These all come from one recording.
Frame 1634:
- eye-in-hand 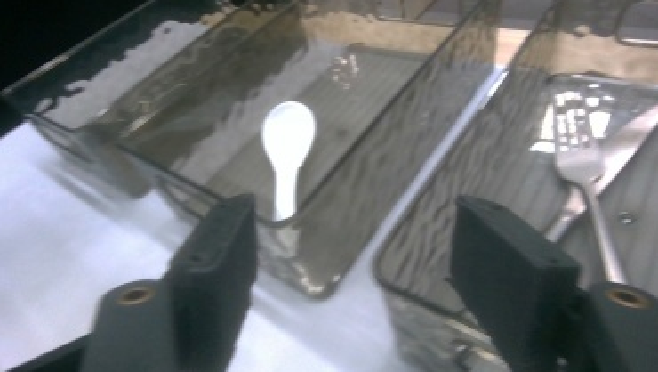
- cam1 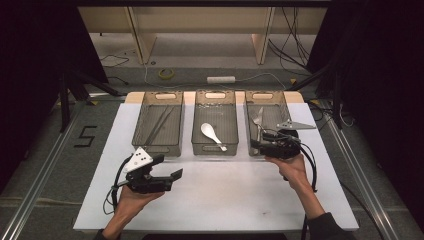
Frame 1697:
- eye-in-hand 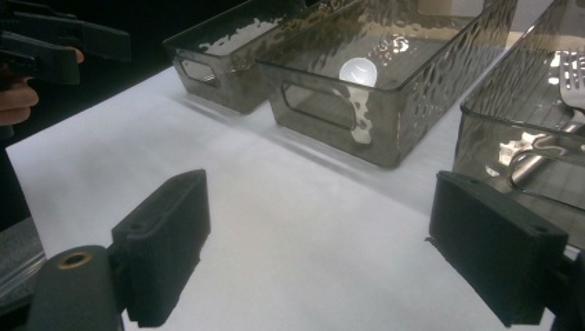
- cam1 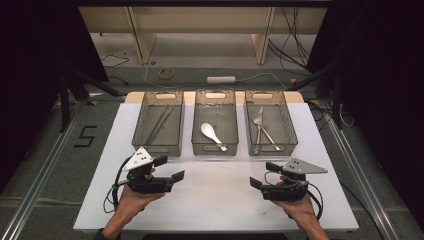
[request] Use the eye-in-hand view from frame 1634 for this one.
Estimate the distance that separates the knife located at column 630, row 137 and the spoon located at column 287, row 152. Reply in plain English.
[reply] The segment joining the knife located at column 630, row 137 and the spoon located at column 287, row 152 has a length of 23.0 centimetres.
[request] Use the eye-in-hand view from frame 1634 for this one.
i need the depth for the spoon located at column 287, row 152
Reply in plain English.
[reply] The camera sees the spoon located at column 287, row 152 at a depth of 29.4 centimetres.
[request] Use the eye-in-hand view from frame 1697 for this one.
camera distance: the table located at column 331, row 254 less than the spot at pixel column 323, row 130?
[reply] yes
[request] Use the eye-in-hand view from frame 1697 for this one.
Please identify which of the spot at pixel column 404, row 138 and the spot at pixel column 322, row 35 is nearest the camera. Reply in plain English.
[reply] In the depth comparison of the spot at pixel column 404, row 138 and the spot at pixel column 322, row 35, the closer one is the spot at pixel column 404, row 138.
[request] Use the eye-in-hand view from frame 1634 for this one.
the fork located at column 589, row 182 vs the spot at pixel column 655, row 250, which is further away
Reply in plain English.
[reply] Of the fork located at column 589, row 182 and the spot at pixel column 655, row 250, the camera is farther from the fork located at column 589, row 182.
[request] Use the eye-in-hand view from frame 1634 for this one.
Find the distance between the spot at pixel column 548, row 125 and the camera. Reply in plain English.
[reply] The distance from the camera to the spot at pixel column 548, row 125 is 27.7 centimetres.
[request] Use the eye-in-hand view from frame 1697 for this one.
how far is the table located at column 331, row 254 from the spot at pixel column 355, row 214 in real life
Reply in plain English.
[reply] The distance separating the spot at pixel column 355, row 214 and the table located at column 331, row 254 is roughly 3.8 centimetres.
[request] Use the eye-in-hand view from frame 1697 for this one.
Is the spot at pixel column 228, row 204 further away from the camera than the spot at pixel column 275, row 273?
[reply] yes
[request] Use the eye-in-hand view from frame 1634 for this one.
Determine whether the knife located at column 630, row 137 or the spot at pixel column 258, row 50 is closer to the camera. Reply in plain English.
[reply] Looking at the knife located at column 630, row 137 and the spot at pixel column 258, row 50, the camera sits closer to the knife located at column 630, row 137.
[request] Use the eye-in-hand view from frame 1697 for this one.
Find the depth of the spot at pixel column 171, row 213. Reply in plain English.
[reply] The spot at pixel column 171, row 213 sits 7.0 centimetres from the camera.
